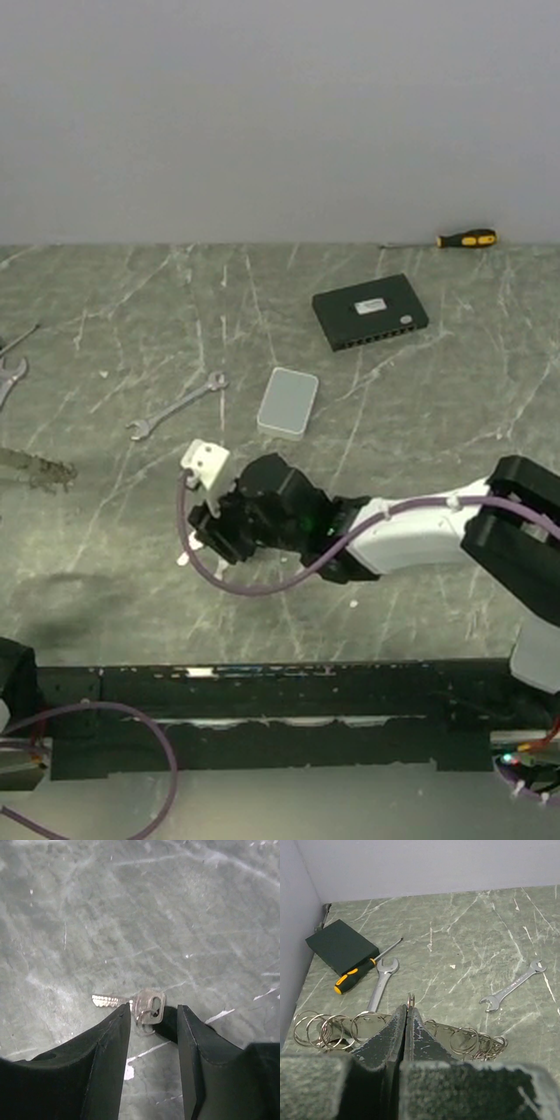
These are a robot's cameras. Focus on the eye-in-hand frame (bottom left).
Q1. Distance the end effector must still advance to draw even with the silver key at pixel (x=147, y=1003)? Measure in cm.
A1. 2.0 cm

